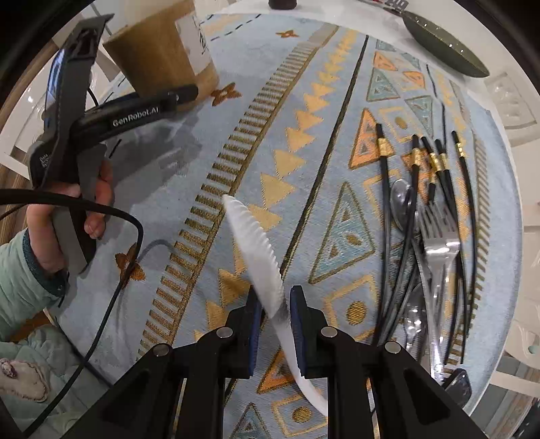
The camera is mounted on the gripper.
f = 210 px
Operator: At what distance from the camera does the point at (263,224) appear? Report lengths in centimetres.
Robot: 15.3
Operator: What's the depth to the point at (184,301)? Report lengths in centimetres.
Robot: 14.6
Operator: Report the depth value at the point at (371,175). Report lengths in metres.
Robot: 0.156
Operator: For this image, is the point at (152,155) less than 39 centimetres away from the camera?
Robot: Yes
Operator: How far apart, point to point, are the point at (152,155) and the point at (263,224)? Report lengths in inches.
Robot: 5.3
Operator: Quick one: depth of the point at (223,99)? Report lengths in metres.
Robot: 0.178
